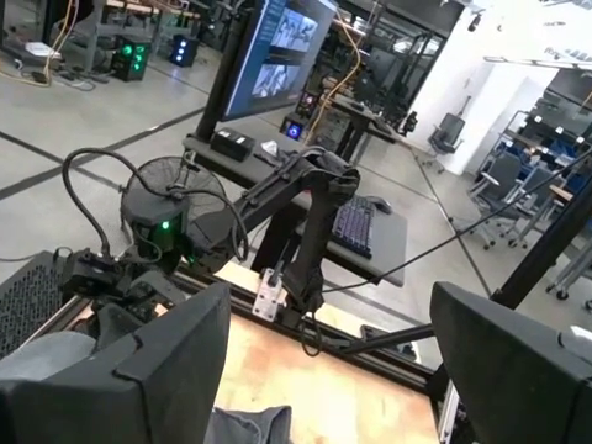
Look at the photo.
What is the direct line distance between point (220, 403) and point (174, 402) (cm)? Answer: Roughly 64.9cm
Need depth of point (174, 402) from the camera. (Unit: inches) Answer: Roughly 2.7in
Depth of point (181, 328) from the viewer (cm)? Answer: Roughly 7.6cm
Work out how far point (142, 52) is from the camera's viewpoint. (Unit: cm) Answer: Roughly 492.0cm
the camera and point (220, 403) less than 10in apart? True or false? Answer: False
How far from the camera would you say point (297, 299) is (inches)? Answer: Roughly 32.4in
